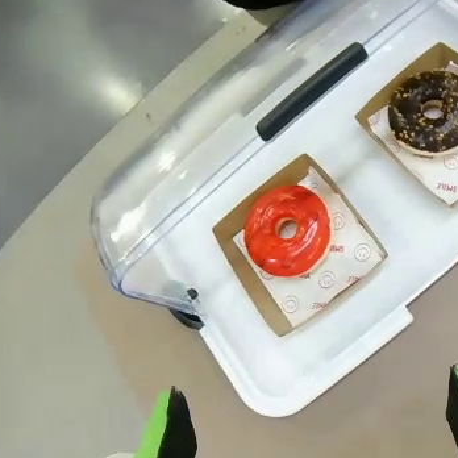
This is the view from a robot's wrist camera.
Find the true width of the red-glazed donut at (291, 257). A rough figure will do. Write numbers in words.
nine centimetres

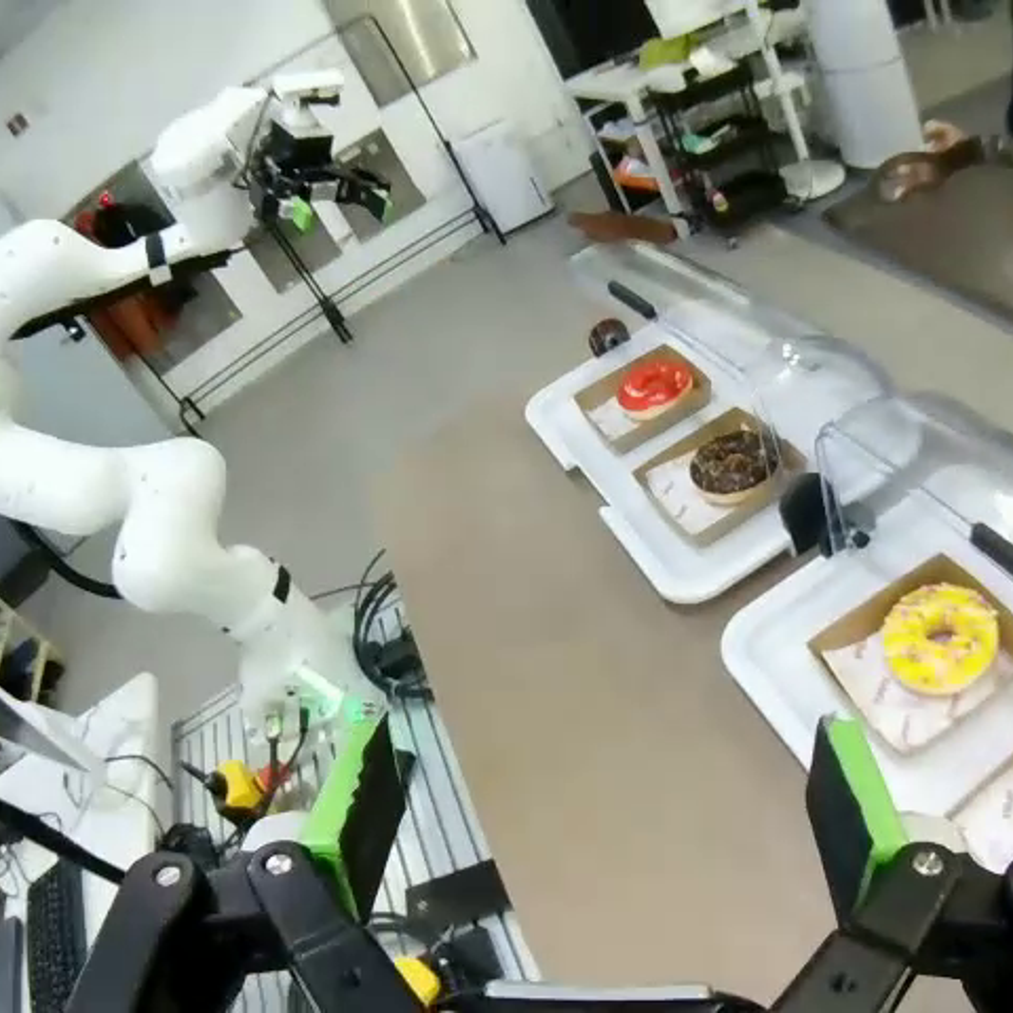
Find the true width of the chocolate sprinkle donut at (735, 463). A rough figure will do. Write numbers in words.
nine centimetres

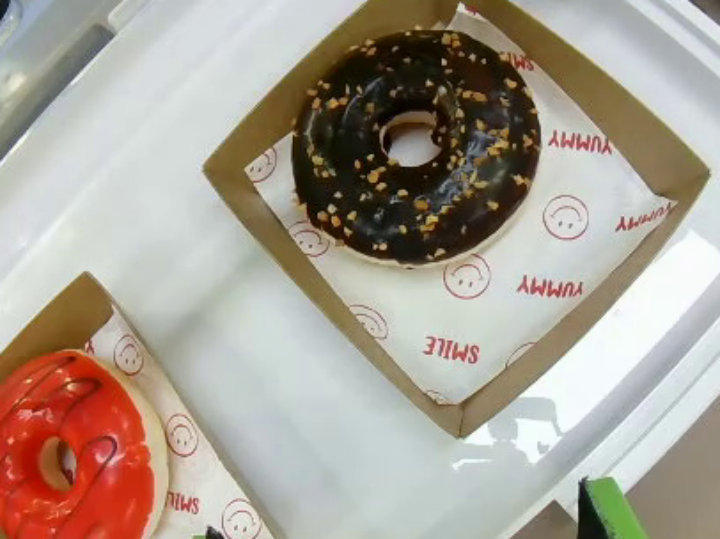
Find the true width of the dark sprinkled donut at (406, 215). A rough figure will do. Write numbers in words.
nine centimetres

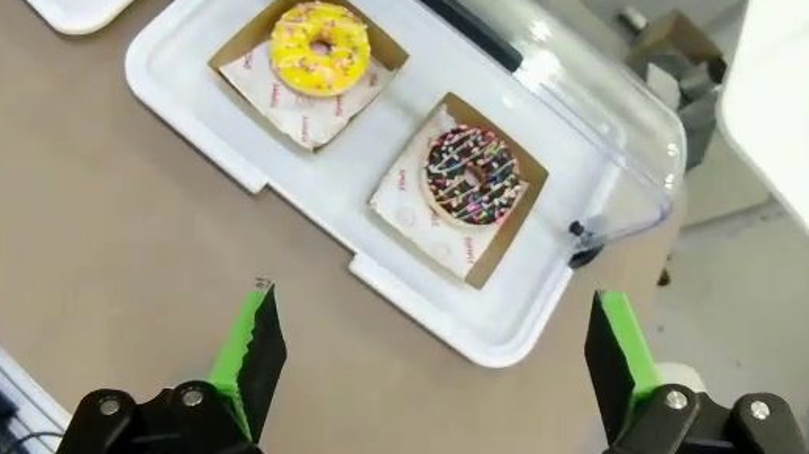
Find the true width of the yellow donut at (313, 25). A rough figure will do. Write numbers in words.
nine centimetres

